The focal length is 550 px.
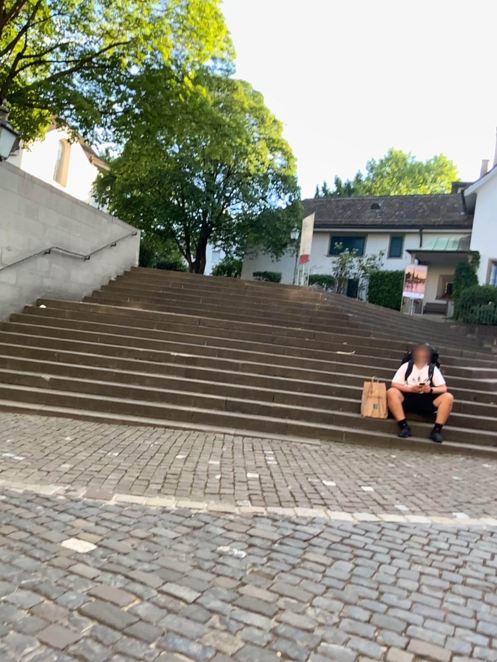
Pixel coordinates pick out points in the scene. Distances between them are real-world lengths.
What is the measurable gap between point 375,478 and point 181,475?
1739 millimetres

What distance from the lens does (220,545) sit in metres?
3.17

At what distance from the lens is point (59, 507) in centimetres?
351

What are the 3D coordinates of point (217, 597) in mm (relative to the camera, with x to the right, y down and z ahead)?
(-139, 1261, 2518)

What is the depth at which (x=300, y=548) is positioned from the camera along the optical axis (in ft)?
10.6

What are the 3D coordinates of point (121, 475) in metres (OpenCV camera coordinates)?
(-0.99, 1.19, 4.29)

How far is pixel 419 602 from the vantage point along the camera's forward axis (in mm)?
2674

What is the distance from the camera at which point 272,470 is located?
4.84 metres

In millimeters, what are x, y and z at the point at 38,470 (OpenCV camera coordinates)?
(-1609, 1133, 4215)

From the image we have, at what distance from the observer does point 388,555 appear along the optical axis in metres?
3.23

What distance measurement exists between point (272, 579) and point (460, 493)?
2.51 metres

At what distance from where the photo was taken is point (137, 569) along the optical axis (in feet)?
9.03

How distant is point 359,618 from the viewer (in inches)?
96.7

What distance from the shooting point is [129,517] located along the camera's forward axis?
3.47 m
